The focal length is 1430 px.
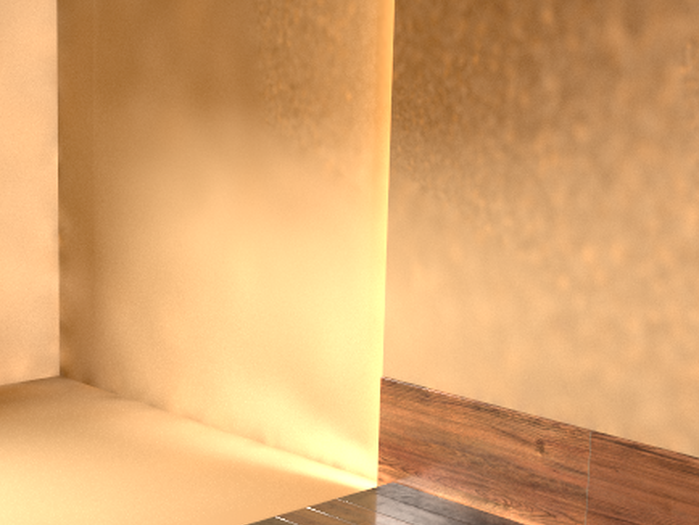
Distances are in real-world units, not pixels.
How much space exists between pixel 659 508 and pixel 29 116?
9.57 feet

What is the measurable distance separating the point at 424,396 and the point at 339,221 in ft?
2.15

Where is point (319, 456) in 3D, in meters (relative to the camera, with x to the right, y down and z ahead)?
(-0.09, 0.63, 4.69)

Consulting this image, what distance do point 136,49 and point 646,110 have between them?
7.22 feet

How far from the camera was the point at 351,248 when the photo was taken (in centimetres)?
450

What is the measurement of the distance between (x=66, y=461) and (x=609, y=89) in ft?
7.00

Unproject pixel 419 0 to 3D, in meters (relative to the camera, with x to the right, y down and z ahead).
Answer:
(0.20, -0.75, 4.12)

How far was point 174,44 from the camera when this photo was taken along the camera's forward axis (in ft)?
16.4

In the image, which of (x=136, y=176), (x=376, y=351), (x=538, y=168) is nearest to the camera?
(x=538, y=168)

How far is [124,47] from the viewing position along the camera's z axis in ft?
17.1

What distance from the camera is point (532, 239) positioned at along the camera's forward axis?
12.8 feet

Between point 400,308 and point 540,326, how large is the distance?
1.77ft

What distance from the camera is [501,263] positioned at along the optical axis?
13.1 feet

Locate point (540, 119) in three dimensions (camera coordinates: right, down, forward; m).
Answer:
(0.52, -0.39, 3.84)

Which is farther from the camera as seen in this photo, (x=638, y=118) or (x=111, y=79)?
(x=111, y=79)

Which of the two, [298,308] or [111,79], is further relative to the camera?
[111,79]

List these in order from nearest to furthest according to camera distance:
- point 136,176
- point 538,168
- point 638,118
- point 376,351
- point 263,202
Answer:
1. point 638,118
2. point 538,168
3. point 376,351
4. point 263,202
5. point 136,176

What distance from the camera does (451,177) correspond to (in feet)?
13.4

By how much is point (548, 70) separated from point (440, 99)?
40cm

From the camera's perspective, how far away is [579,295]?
3.80 metres

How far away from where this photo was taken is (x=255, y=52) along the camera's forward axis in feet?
15.5

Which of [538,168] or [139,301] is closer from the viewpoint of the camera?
[538,168]

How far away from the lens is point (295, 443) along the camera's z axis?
4768mm
